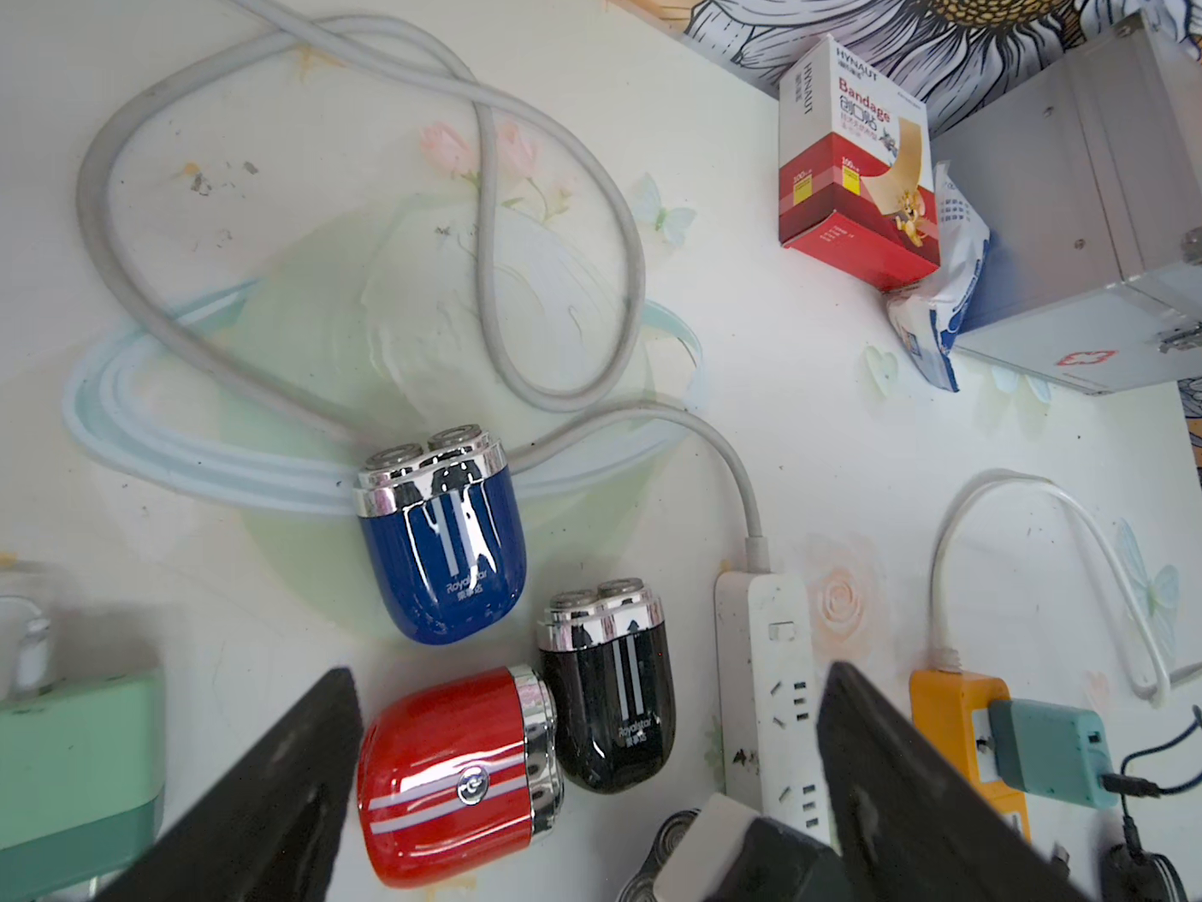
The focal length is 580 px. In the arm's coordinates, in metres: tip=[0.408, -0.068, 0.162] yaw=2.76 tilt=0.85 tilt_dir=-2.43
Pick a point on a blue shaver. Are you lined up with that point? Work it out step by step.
Blue shaver: pixel (446, 562)
Spot straight below the gripper: (432, 615)
Error right in the picture ≈ 0.003 m
Error up in the picture ≈ 0.017 m
Picture right, in the arm's axes = (cos(yaw), sin(yaw)) = (cos(2.76), sin(2.76)) = (-0.928, 0.372)
Picture up, in the arm's axes = (-sin(yaw), cos(yaw)) = (-0.372, -0.928)
Move = error right × picture right + error up × picture up = 0.003 × (-0.928, 0.372) + 0.017 × (-0.372, -0.928) = (-0.009, -0.015) m
New position = tip + move = (0.408, -0.068) + (-0.009, -0.015) = (0.399, -0.083) m
Length of the move = √((-0.009)² + (-0.015)²) = 0.017 m
Lined up (within 0.02 m)? 0.017 < 0.02, so yes
